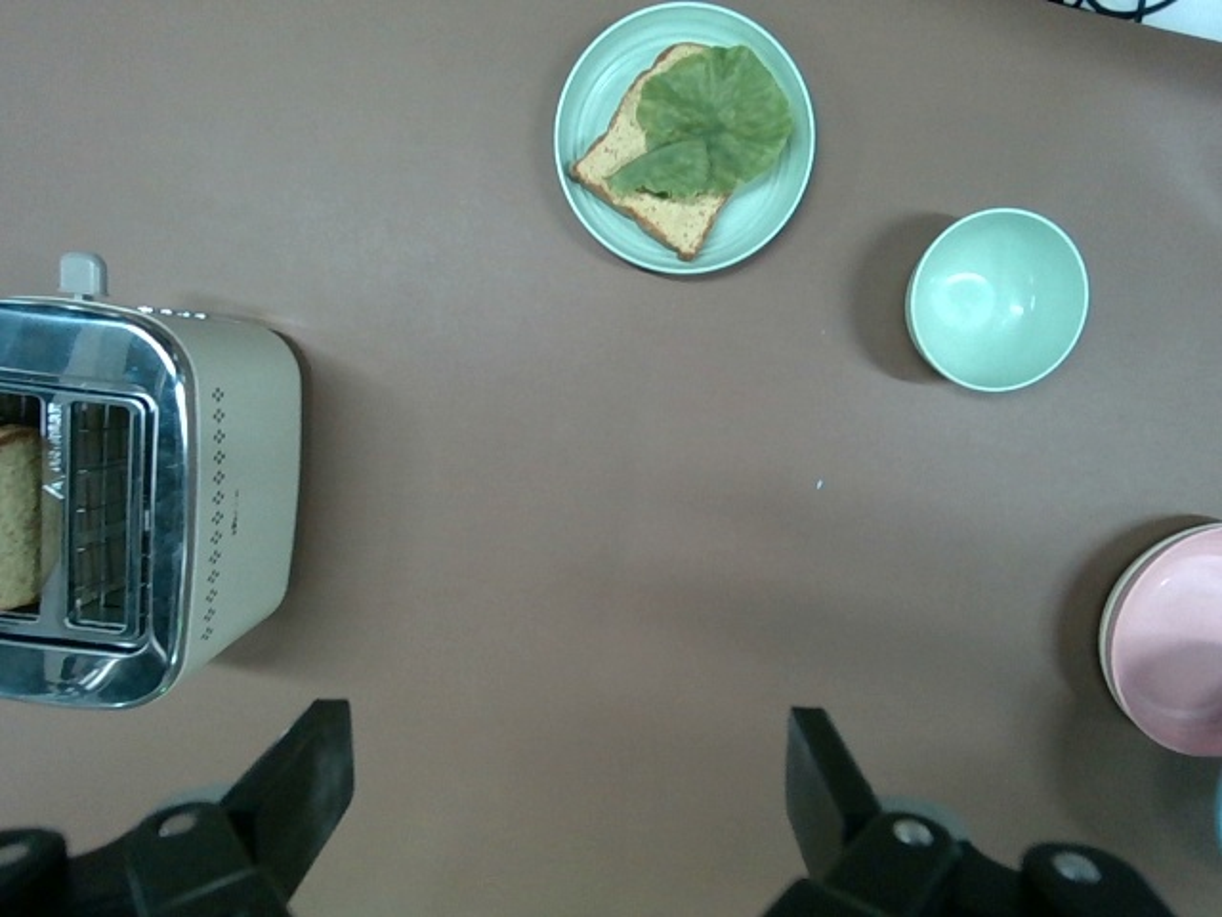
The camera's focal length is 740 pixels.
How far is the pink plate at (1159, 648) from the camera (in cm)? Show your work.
True size ≈ 16.7 cm
Edges: (1161, 545), (1161, 744)
Apparent size = 744 − 545 = 199 px
Depth = focal length × true size ÷ apparent size = 740 × 16.7 ÷ 199 = 62.1 cm
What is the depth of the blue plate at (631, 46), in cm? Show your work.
True size ≈ 19.9 cm
Edges: (590, 232), (778, 44)
Apparent size = √((778 − 590)² + (232 − 44)²) = 266 px
Depth = focal length × true size ÷ apparent size = 740 × 19.9 ÷ 266 = 55.4 cm
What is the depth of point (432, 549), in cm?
62.3
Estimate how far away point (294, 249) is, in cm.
59.1
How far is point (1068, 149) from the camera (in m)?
0.584
